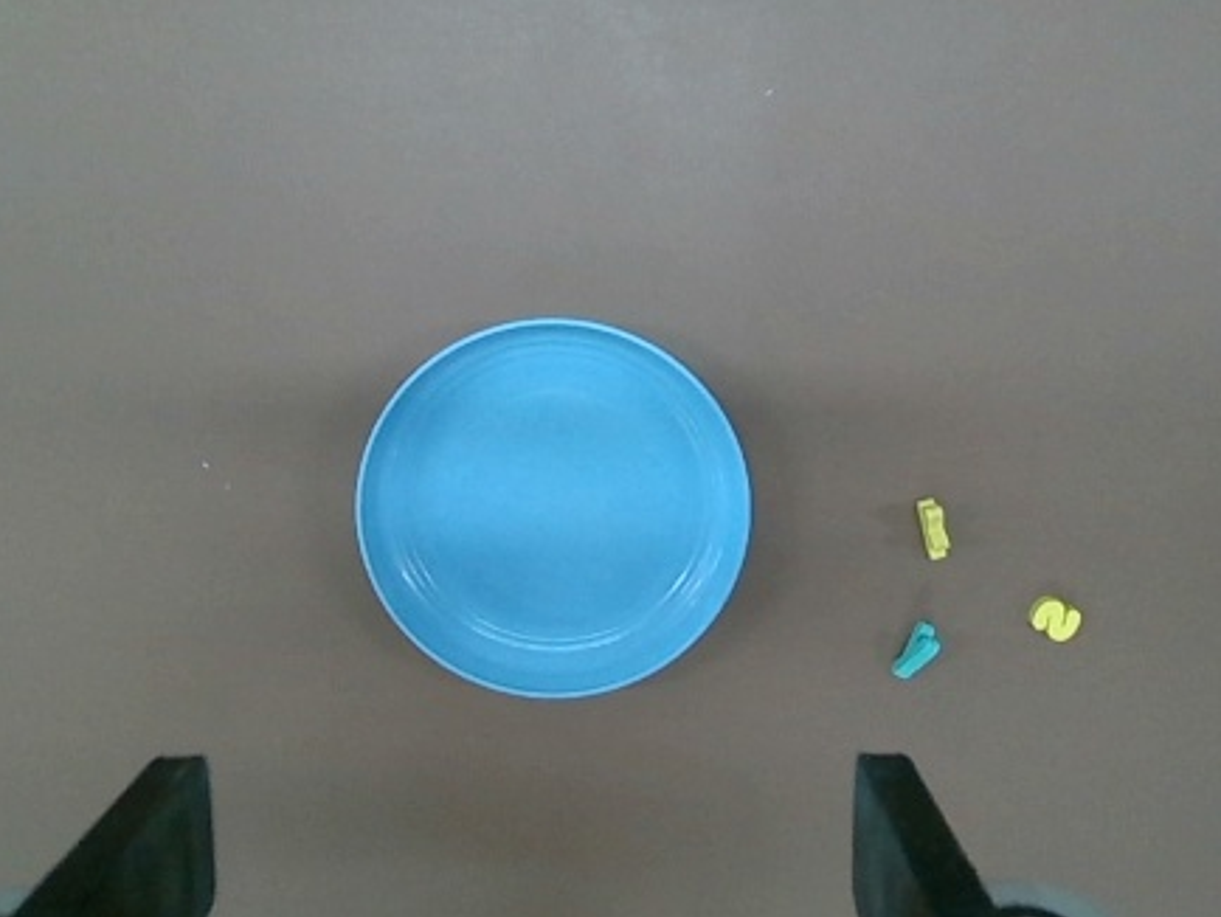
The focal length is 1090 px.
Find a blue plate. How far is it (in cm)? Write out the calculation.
Location: (555, 496)
Edge pixels: (358, 507), (749, 507)
Size in pixels = 749 - 358 = 391 px
Physical size ≈ 19.8 cm
Distance = focal length · physical size / size in pixels = 1090 · 19.8 / 391 = 55.2 cm
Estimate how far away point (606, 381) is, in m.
0.558
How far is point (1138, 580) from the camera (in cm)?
58.4
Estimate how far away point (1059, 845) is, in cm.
60.8
